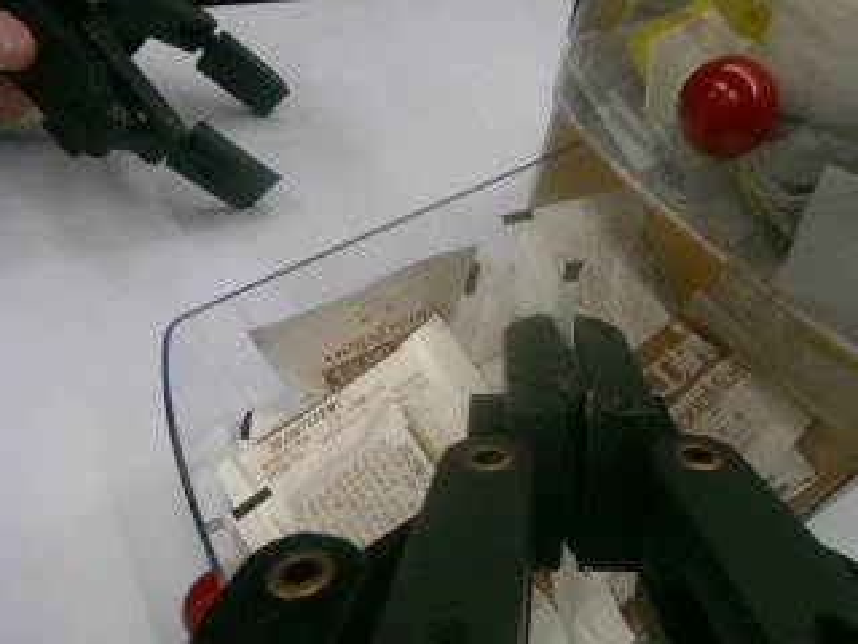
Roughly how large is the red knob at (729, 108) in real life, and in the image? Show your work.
Physical size ≈ 1.7 cm
Opposite edges: (693, 73), (762, 141)
Size in the image = √((762 − 693)² + (141 − 73)²) = 97 px
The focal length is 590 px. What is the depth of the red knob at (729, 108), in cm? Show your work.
Distance from the camera = focal length × physical size / size in the image = 590 × 1.7 / 97 = 10.3 cm
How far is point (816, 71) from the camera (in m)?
0.097
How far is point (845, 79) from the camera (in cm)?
9.4
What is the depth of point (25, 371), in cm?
19.3
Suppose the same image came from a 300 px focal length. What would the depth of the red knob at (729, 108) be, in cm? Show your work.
Distance from the camera = focal length × physical size / size in the image = 300 × 1.7 / 97 = 5.3 cm
